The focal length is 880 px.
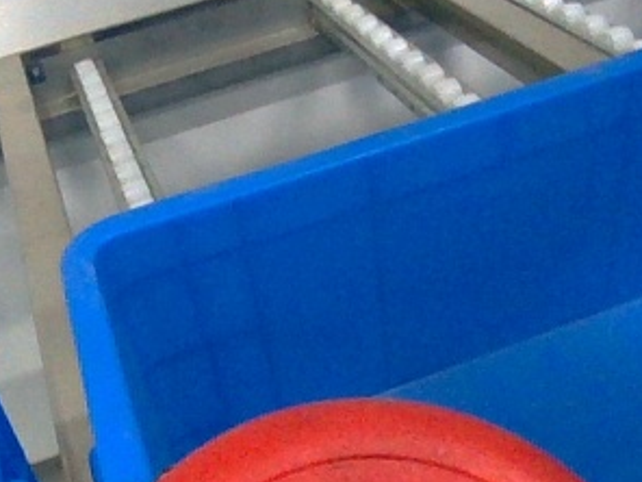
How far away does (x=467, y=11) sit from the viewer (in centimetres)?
88.8

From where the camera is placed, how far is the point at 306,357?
1.470ft

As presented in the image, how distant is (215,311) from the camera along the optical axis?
411 millimetres

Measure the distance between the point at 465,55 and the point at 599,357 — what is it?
0.576 meters

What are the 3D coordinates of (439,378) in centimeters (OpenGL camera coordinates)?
(6.5, -7.7, -49.1)

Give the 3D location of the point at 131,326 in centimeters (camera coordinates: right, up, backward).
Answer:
(-8.7, -3.9, -39.2)

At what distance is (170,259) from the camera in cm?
38.6

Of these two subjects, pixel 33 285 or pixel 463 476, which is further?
pixel 33 285

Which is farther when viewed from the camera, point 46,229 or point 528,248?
point 46,229

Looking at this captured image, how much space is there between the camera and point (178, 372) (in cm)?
42.0

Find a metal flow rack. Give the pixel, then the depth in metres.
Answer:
(27, 198), 0.699 metres

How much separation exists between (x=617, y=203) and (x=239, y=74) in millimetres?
626

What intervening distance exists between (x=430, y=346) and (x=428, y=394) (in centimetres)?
2.6

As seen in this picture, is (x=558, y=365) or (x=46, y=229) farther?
(x=46, y=229)

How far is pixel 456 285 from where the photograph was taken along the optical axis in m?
0.462

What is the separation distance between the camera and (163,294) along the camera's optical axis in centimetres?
39.3

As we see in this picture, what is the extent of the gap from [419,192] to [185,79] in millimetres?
636

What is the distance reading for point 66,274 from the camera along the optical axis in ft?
1.150
